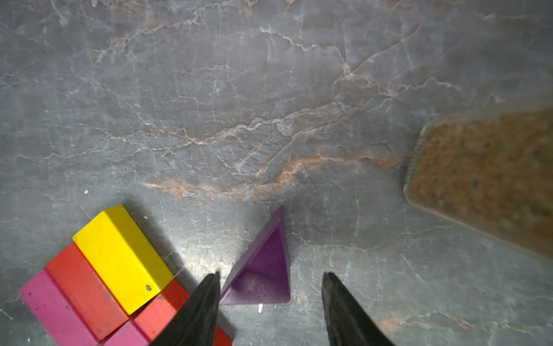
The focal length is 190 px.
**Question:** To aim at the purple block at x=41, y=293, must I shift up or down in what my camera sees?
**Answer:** down

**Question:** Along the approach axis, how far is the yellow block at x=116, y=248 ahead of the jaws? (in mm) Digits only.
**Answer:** 27

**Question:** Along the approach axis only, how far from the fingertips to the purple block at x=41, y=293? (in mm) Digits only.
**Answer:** 19

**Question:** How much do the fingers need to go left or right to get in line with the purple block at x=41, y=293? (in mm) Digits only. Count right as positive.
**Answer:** -157

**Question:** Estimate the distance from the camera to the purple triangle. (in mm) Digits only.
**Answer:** 101

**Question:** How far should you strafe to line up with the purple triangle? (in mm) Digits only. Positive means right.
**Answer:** -7

